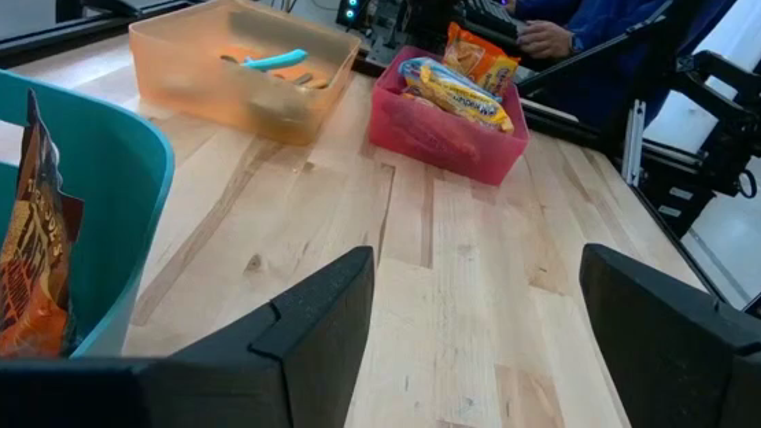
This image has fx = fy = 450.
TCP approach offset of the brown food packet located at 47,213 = 0.04 metres.
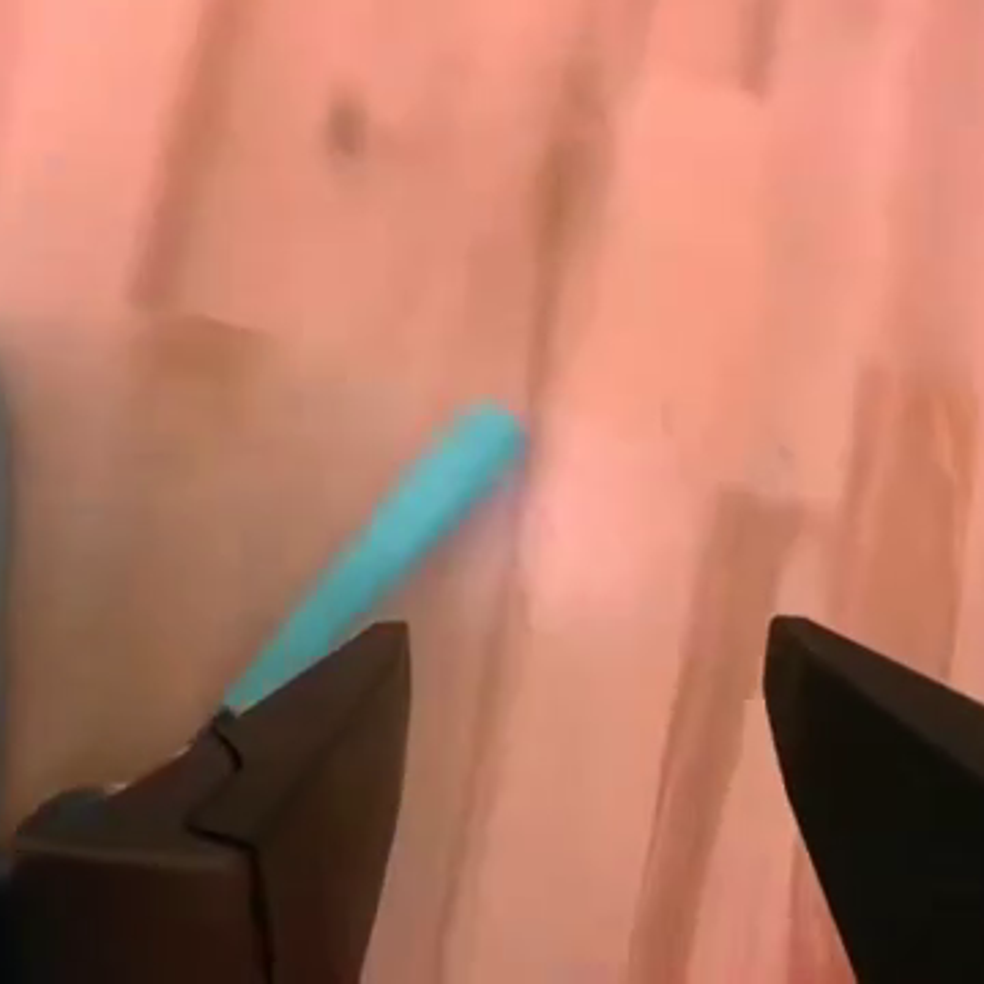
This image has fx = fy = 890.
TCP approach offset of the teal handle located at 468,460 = 0.14 metres.
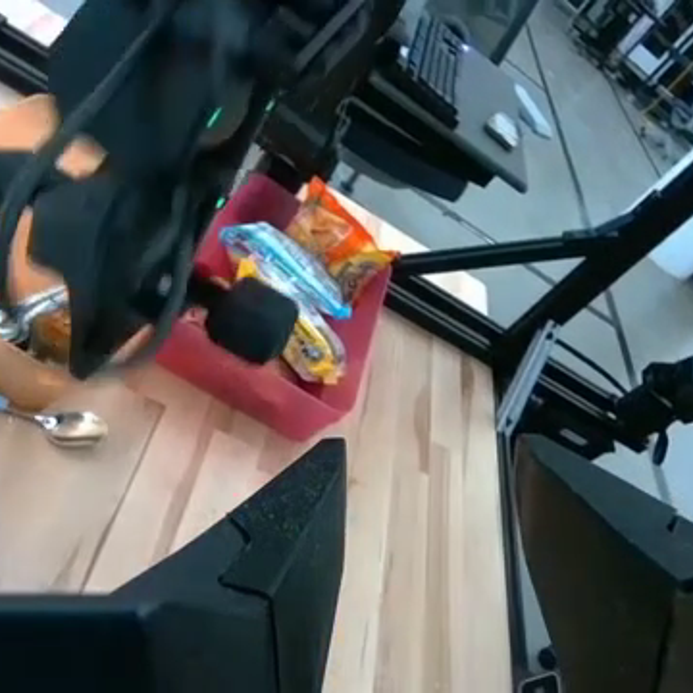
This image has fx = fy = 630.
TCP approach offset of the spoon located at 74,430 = 0.30 metres.
